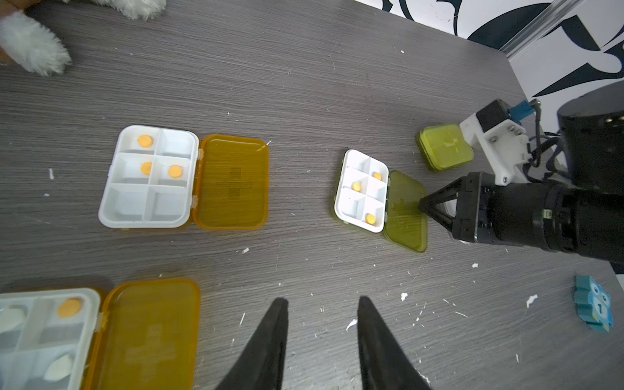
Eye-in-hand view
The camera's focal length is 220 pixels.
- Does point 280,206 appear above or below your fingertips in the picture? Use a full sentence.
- Point 280,206 appears above the fingertips in the picture.
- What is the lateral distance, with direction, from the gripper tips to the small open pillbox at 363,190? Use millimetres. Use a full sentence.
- Measured left/right from the fingertips, the small open pillbox at 363,190 sits 59 mm right.
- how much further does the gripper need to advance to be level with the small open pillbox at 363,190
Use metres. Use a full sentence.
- Only counting the approach direction, the small open pillbox at 363,190 is forward of the fingertip plane by 0.185 m.
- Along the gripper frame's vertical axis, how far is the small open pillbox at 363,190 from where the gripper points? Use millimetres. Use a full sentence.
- The TCP, moving up or down in the tool frame to center on the small open pillbox at 363,190, needs to go 40 mm down.
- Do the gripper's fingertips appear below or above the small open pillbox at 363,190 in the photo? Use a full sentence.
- The gripper's fingertips appear below the small open pillbox at 363,190 in the photo.
